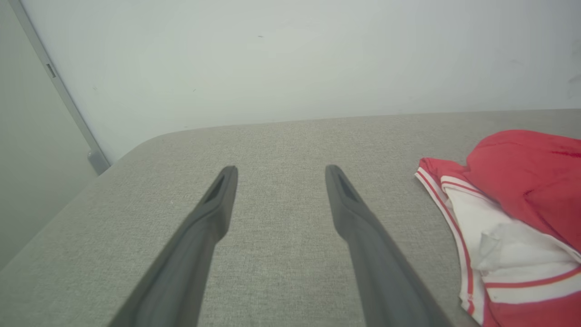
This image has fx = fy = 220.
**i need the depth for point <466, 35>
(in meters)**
0.532 meters, roughly.

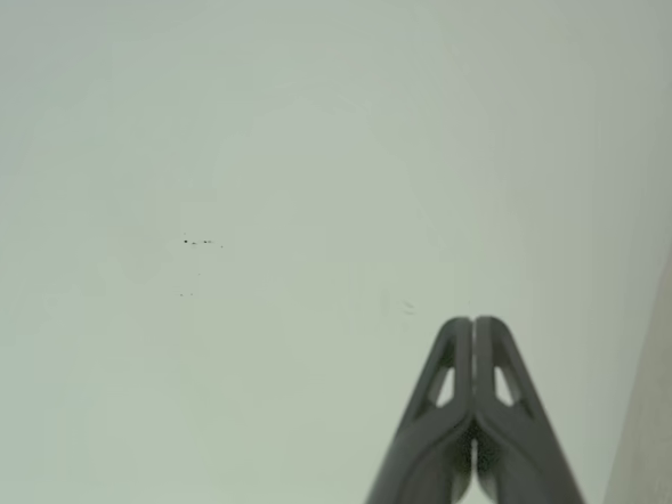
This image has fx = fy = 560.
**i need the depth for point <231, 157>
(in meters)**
0.607 meters, roughly.

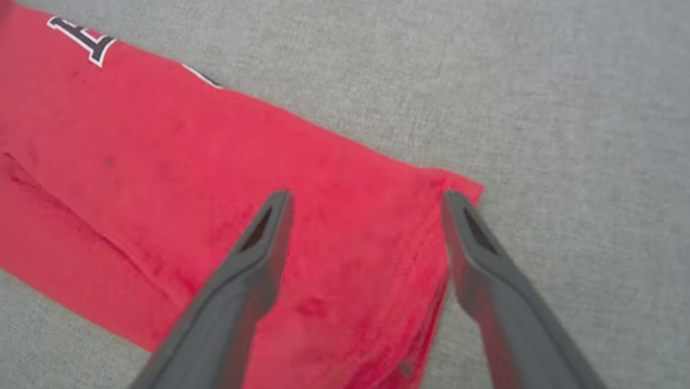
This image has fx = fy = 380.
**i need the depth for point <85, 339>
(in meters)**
0.193 meters, roughly.

